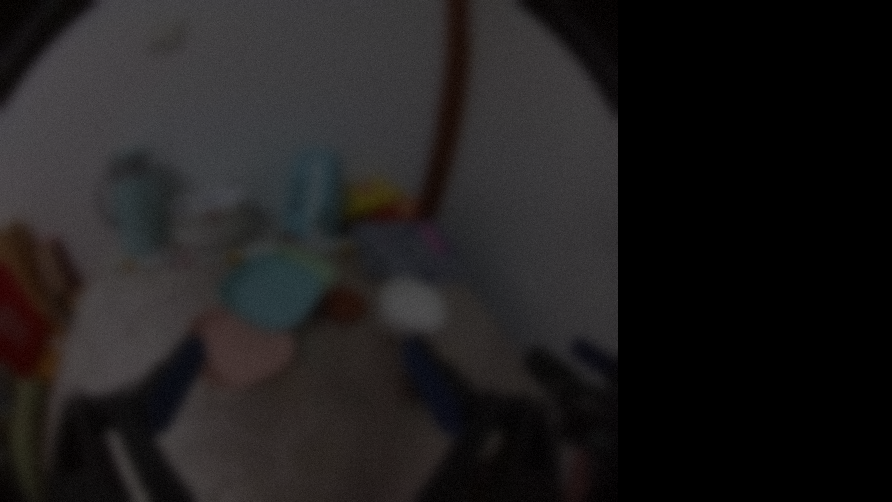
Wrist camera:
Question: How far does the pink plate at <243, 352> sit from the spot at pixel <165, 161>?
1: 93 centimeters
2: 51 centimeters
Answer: 2

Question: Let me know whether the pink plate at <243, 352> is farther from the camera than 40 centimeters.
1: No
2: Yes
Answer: 1

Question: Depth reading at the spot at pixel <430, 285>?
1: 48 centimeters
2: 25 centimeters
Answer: 1

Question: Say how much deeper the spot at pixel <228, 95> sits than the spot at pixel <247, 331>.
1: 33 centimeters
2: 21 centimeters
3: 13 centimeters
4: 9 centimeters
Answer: 4

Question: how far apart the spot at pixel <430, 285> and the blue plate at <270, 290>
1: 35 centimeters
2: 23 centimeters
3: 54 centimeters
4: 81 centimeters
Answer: 1

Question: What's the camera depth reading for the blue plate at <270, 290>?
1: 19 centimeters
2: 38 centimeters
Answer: 2

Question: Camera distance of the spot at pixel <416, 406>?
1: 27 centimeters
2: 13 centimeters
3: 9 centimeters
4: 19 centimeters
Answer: 1

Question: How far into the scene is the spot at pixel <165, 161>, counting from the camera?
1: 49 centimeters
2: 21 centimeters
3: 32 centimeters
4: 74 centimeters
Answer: 1

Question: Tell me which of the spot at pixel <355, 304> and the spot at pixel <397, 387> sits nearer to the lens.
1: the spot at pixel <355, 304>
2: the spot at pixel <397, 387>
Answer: 2

